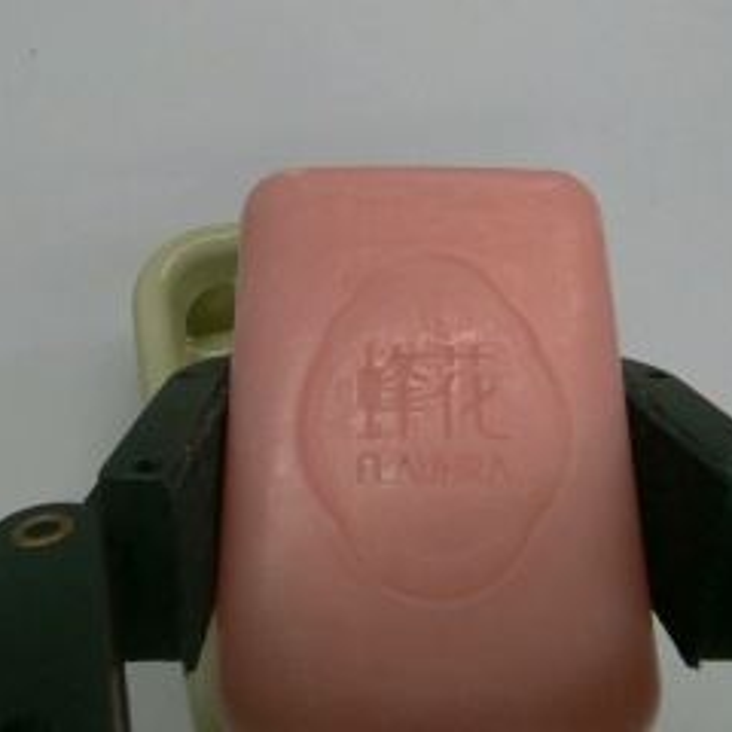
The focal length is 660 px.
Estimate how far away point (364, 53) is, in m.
0.234
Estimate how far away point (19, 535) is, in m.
0.065
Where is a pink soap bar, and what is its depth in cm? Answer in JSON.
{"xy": [437, 602], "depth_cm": 7.3}
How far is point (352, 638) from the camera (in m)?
0.072
